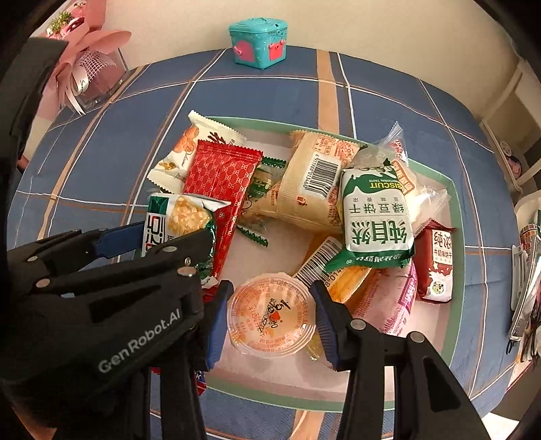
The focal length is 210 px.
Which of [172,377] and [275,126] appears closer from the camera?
[172,377]

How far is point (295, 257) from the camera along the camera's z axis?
168 mm

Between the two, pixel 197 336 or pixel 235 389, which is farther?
pixel 235 389

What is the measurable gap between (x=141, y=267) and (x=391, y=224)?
0.12m

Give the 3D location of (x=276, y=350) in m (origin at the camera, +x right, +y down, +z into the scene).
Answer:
(0.004, 0.065, 0.101)

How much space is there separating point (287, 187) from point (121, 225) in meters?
0.19

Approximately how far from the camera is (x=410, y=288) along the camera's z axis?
0.373 feet

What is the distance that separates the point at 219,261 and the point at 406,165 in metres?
0.17

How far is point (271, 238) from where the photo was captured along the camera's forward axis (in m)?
0.17

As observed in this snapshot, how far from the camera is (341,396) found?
130mm

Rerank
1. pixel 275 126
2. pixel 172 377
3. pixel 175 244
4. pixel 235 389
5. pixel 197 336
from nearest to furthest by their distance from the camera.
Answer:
1. pixel 172 377
2. pixel 197 336
3. pixel 175 244
4. pixel 235 389
5. pixel 275 126

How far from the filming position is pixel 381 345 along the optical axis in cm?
6.0

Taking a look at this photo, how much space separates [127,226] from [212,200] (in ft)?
0.22

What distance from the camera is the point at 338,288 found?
4.90 inches

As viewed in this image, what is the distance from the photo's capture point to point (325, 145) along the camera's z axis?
0.15 m

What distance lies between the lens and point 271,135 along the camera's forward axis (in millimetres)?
196

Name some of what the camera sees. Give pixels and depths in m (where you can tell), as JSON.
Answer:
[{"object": "tray", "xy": [455, 217]}, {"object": "jelly cup", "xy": [271, 316], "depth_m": 0.108}]

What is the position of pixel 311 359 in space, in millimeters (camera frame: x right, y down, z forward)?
(34, 102, 144)
